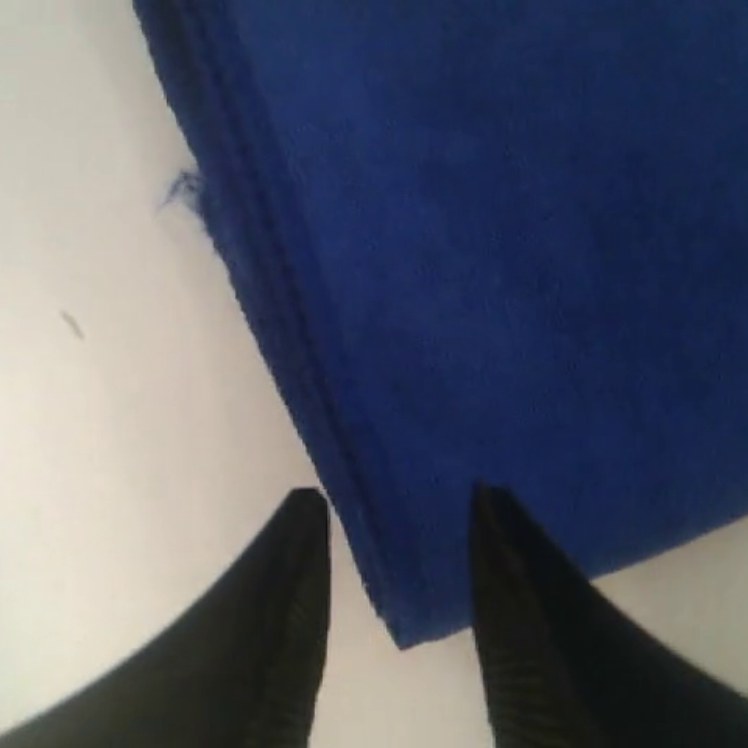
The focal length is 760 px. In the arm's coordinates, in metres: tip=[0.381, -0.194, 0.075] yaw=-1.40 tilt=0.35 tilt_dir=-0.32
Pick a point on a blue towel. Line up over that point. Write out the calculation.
Blue towel: pixel (555, 250)
Where the gripper would land: (362, 481)
Offset right in the picture ≈ 0.042 m
Offset up in the picture ≈ 0.049 m
Picture right, in the arm's axes = (cos(yaw), sin(yaw)) = (cos(-1.40), sin(-1.40)) = (0.170, -0.985)
Picture up, in the arm's axes = (-sin(yaw), cos(yaw)) = (0.985, 0.170)
Move = offset right × picture right + offset up × picture up = 0.042 × (0.170, -0.985) + 0.049 × (0.985, 0.170) = (0.055, -0.033) m
Goal = tip + move = (0.381, -0.194) + (0.055, -0.033) = (0.436, -0.227) m
Distance to move = √(0.055² + (-0.033)²) = 0.064 m
Lined up before moving (within 0.02 m)? 0.064 ≥ 0.02, so no
